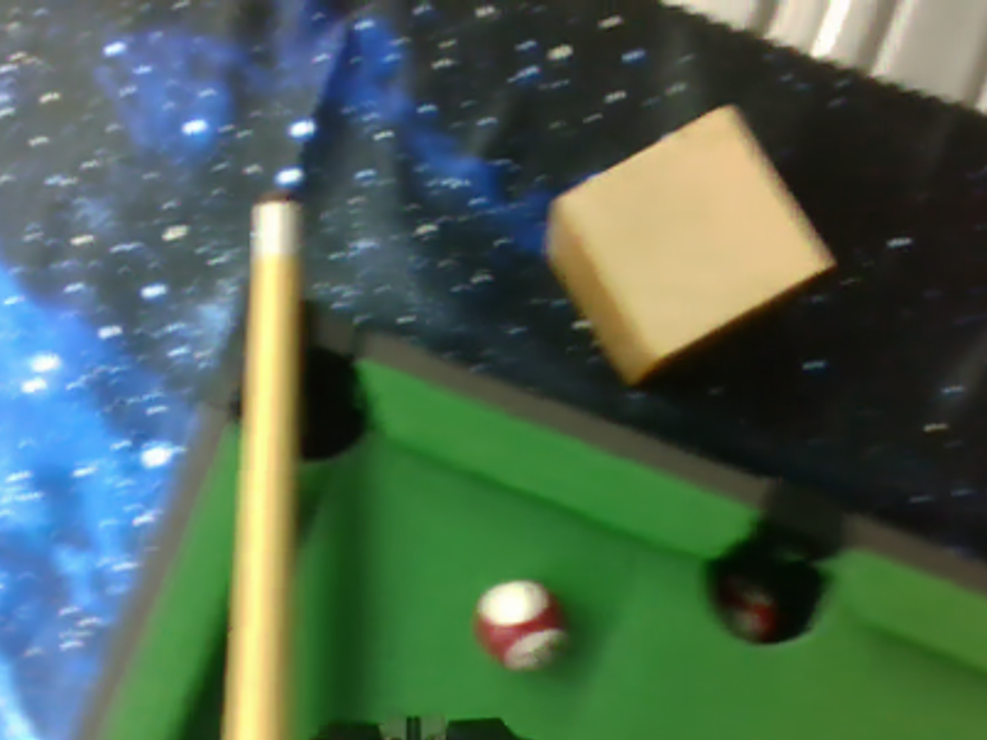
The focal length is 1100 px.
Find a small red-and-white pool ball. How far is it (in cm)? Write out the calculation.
Location: (520, 626)
Edge pixels: (487, 590), (554, 658)
Apparent span = sqrt((554 - 487)^2 + (658 - 590)^2) = 95 px
True span ≈ 2.6 cm
Distance = focal length * true span / apparent span = 1100 * 2.6 / 95 = 30.1 cm
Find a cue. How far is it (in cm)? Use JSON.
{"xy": [260, 660], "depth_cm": 29.5}
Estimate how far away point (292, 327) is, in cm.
31.0
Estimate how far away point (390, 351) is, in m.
0.319
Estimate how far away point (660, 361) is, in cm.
33.2
